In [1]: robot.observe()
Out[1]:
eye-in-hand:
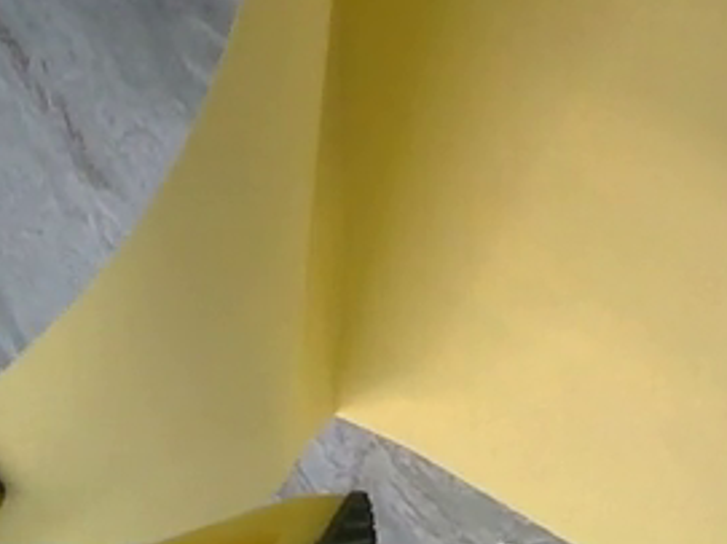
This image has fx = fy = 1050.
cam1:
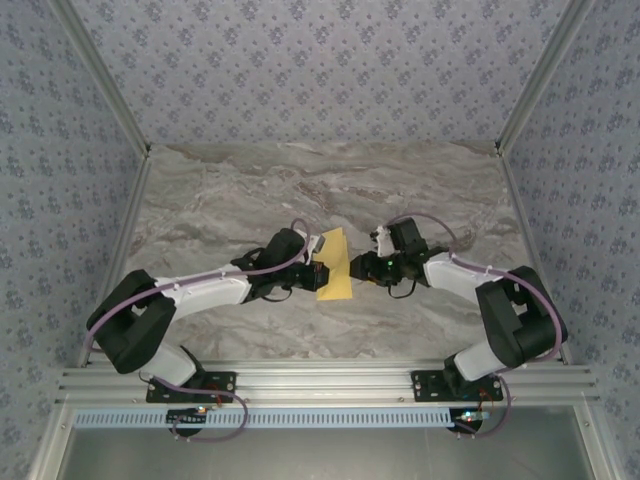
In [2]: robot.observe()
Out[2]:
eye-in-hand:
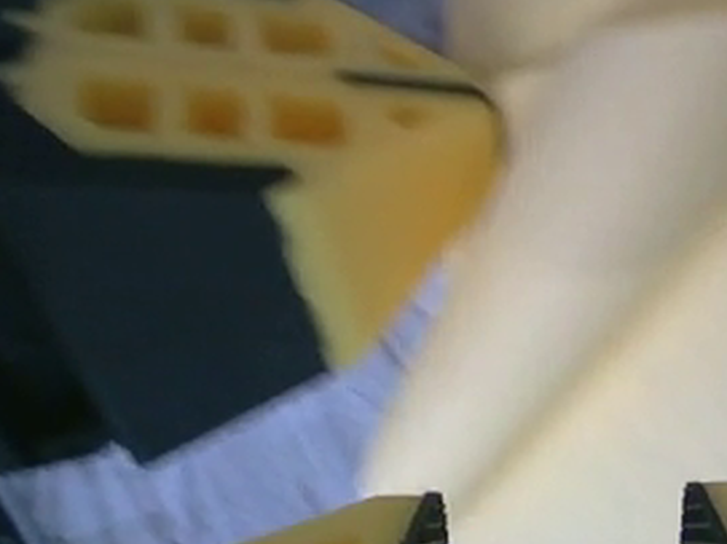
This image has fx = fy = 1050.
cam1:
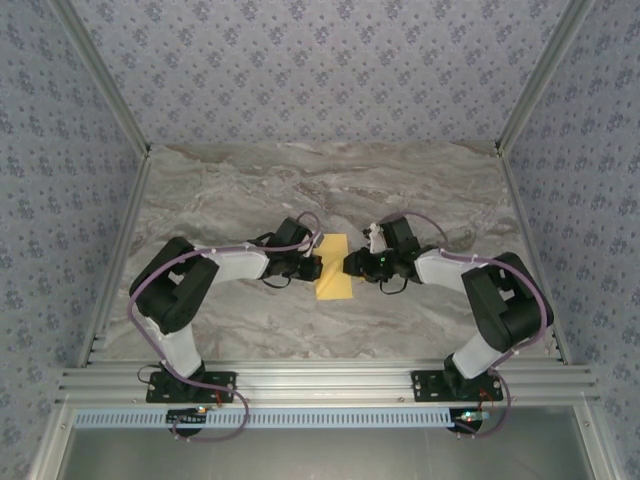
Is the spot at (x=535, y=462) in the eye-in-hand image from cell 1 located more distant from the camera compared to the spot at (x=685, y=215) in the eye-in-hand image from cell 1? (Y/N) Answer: Y
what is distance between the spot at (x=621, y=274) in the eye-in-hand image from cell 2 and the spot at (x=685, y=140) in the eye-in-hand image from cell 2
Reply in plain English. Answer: Around 2.4 centimetres.
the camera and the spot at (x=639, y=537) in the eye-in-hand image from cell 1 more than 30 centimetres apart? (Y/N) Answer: N
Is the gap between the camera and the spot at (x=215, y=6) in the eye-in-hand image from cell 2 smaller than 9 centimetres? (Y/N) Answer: N
